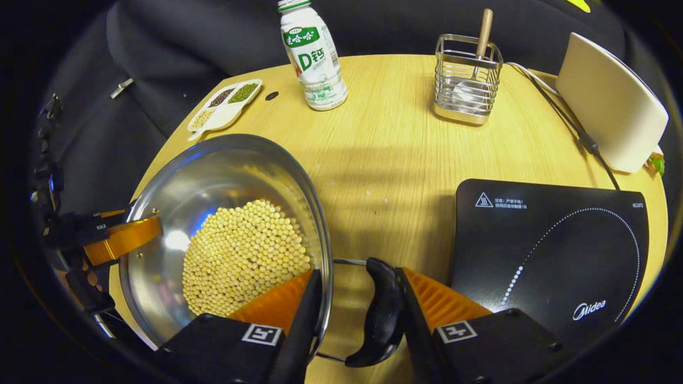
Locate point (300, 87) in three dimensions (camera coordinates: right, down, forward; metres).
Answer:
(-0.080, -0.218, 0.365)

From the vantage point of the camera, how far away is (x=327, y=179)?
0.24m

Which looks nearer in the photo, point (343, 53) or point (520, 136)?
point (520, 136)

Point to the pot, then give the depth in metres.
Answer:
(225, 172), 0.201 metres

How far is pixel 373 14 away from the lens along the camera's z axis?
0.35 metres

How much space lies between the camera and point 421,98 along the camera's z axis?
0.28m

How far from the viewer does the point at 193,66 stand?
45.1cm

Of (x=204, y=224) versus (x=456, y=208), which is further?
(x=204, y=224)

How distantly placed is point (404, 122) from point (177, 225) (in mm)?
315

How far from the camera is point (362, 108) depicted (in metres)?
0.29

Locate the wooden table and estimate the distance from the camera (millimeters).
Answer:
(390, 157), 234 millimeters

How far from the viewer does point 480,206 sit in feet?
0.44

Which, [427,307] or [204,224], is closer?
[427,307]

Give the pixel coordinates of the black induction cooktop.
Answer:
(555,247)

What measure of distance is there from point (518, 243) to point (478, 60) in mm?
193

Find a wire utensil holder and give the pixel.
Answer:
[466,80]

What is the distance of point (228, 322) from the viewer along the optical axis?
0.07 m

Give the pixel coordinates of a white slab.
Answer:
(611,102)

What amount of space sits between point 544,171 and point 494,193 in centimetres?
12.7

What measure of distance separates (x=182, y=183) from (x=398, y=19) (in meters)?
0.56

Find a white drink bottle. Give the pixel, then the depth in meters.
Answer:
(313,56), 0.219 meters

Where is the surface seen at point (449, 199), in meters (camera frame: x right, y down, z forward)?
(0.102, 0.010, 0.191)

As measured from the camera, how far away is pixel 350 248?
19.1 centimetres
